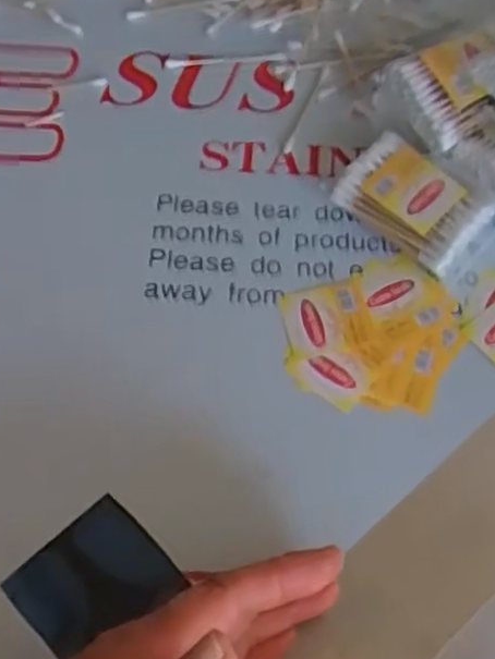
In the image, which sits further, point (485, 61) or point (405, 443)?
point (485, 61)

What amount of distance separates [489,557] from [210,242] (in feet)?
0.689

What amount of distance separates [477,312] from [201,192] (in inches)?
6.36

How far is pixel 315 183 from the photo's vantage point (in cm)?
43.5

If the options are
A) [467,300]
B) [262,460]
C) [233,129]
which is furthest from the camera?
[233,129]

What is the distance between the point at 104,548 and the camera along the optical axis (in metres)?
0.339

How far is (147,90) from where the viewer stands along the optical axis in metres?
0.479

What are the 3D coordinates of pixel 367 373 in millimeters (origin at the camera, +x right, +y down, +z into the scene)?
(59, 21, 380)

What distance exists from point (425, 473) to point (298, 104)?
0.767ft

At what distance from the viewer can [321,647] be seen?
12.42 inches

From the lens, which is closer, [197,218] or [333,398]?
[333,398]

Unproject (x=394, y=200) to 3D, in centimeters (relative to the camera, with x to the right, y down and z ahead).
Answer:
(7.7, -6.7, 41.5)

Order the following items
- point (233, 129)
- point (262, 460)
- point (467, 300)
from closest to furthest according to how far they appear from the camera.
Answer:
point (262, 460) → point (467, 300) → point (233, 129)

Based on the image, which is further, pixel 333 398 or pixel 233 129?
pixel 233 129

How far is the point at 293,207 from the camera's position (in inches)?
16.98

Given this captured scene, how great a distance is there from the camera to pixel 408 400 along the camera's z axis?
37.5cm

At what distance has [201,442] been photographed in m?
0.369

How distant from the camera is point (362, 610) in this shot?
0.320 m

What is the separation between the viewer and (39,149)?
1.503 feet

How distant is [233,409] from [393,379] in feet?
0.258

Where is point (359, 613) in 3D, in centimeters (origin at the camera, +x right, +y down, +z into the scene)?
(4.6, 11.8, 31.9)

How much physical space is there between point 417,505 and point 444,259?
0.128 m

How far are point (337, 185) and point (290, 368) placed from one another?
10.3 centimetres
